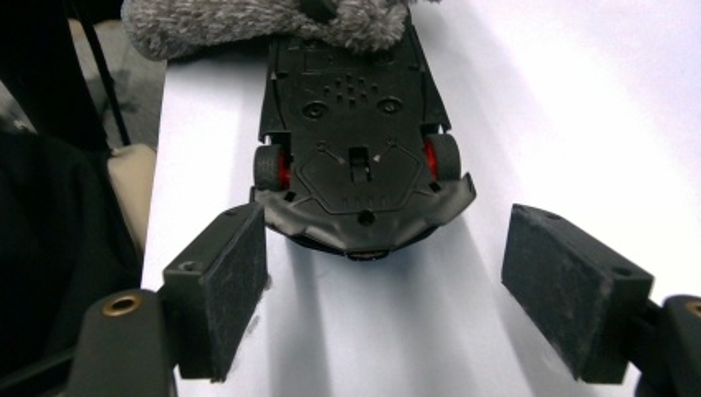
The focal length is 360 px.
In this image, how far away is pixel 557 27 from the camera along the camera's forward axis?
0.731 ft

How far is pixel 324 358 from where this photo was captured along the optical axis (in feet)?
0.38

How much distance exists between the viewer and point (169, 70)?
200 mm

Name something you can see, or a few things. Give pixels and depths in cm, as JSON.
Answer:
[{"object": "black toy car", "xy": [356, 141], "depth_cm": 10.6}]

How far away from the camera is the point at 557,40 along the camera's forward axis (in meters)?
0.21

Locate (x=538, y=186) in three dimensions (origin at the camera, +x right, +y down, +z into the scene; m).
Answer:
(0.080, -0.005, 0.152)

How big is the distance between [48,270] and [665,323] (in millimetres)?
242

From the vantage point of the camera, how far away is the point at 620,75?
195mm

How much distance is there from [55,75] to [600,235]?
0.46m

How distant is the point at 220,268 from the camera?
0.213 feet

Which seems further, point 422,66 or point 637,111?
point 637,111

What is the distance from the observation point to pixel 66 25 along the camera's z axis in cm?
34.1

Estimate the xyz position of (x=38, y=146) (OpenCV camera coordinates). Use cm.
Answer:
(-23.0, -3.8, 26.3)

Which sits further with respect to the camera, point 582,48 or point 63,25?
point 63,25

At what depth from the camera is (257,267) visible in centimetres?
8.3

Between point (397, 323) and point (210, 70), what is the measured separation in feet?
0.55

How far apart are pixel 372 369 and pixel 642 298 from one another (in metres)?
0.08

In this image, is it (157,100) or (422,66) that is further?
(157,100)
